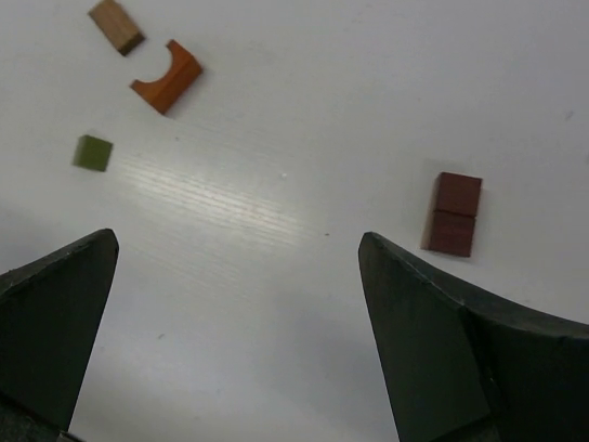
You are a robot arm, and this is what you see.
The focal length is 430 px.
Left or right: which way does the brown wood block at (110, 17) travel to reach the dark brown block at (450, 234) in this shot?
(A) left
(B) right

B

Vertical direction only, in the image: which way is the brown wood block at (110, 17) from the dark brown block at (450, 234), up or down?
(A) down
(B) up

B

